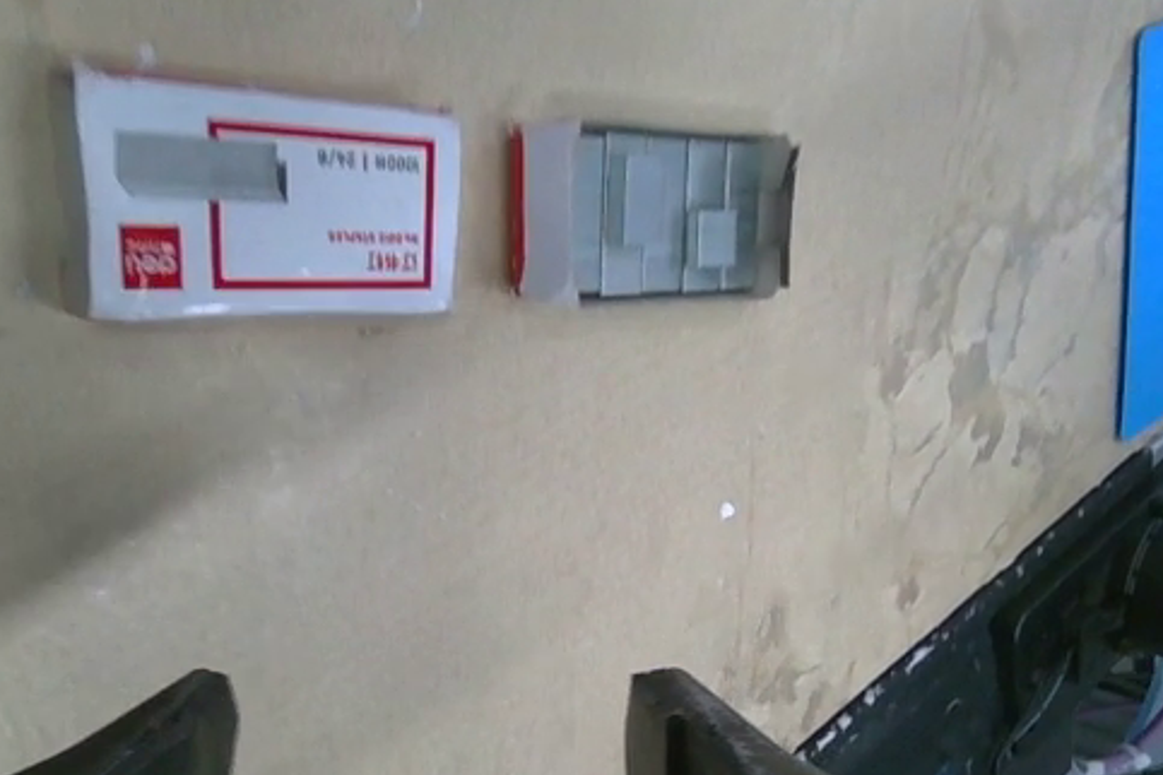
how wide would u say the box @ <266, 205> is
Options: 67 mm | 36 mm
36 mm
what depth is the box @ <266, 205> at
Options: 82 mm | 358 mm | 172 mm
172 mm
